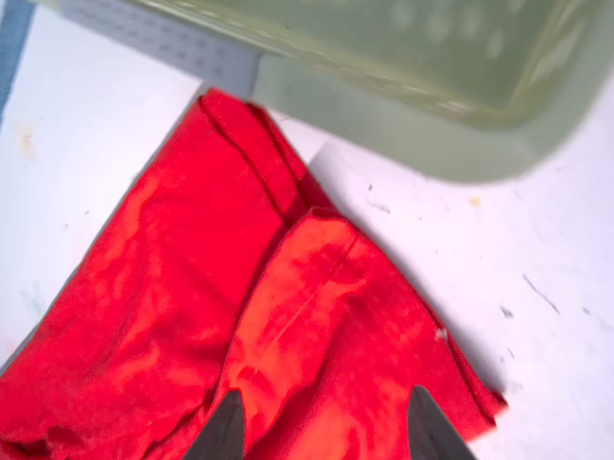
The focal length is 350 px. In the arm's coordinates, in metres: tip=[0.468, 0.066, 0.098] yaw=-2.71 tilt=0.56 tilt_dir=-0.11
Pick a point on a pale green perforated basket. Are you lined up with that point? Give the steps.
Pale green perforated basket: at (355, 39)
Where the gripper would land: (398, 288)
Gap right in the picture: about -0.024 m
Gap up in the picture: about 0.103 m
Picture right, in the arm's axes = (cos(yaw), sin(yaw)) = (cos(-2.71), sin(-2.71)) = (-0.908, -0.418)
Picture up, in the arm's axes = (-sin(yaw), cos(yaw)) = (0.418, -0.908)
Move = gap right * picture right + gap up * picture up = -0.024 * (-0.908, -0.418) + 0.103 * (0.418, -0.908) = (0.065, -0.083) m
Goal = tip + move = (0.468, 0.066) + (0.065, -0.083) = (0.533, -0.017) m
Length of the move = sqrt(0.065^2 + (-0.083)^2) = 0.105 m
Lined up (within 0.02 m)? 0.105 >= 0.02, so no
